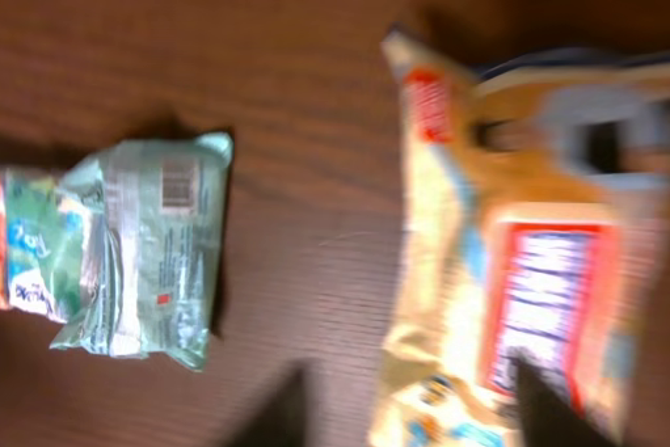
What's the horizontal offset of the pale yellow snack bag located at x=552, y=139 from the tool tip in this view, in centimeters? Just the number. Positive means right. 5.4
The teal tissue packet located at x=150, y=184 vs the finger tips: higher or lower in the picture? Higher
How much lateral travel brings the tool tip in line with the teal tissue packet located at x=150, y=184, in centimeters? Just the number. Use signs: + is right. -11.3
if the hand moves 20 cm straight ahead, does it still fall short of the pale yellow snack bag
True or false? False
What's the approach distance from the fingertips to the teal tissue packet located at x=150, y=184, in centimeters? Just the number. 11.0
